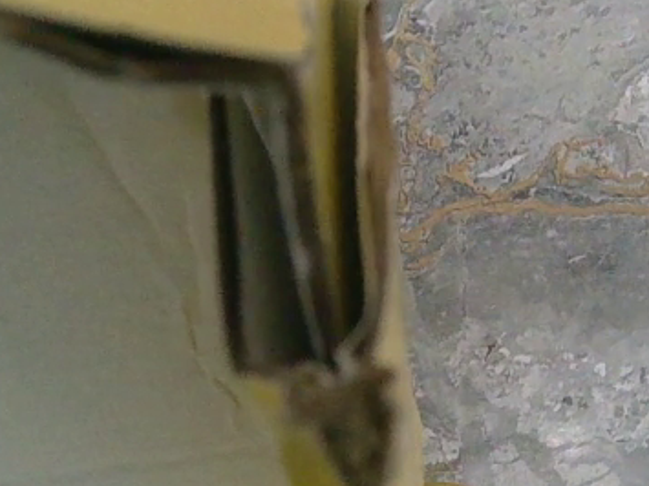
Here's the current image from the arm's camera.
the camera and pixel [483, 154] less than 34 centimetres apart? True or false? true
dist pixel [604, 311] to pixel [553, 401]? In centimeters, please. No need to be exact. 2
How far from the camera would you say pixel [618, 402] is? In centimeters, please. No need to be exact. 15
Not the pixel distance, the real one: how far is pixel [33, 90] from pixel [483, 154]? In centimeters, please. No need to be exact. 8
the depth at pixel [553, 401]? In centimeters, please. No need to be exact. 15
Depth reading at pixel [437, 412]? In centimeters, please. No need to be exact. 15
